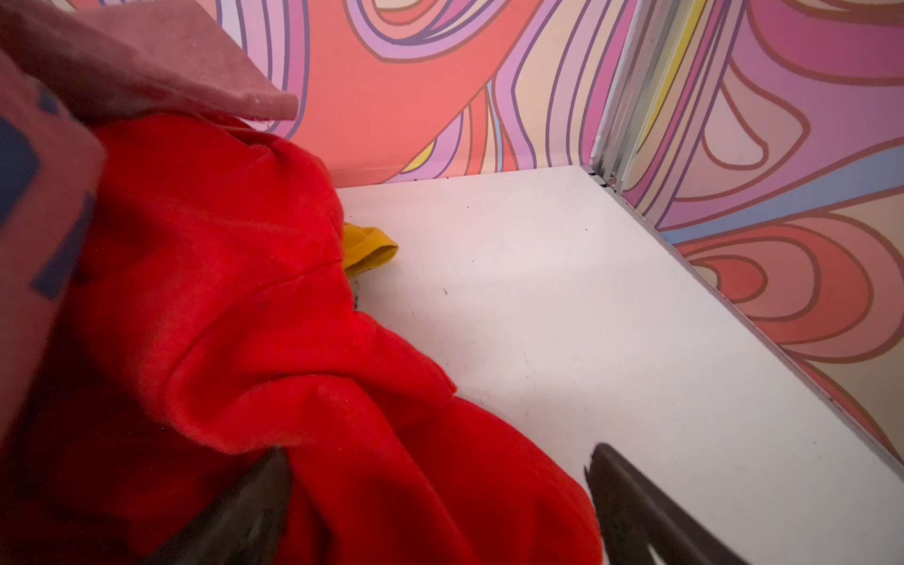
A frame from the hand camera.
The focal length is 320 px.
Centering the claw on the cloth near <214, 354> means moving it 5.3 centimetres to the left and 3.8 centimetres up.
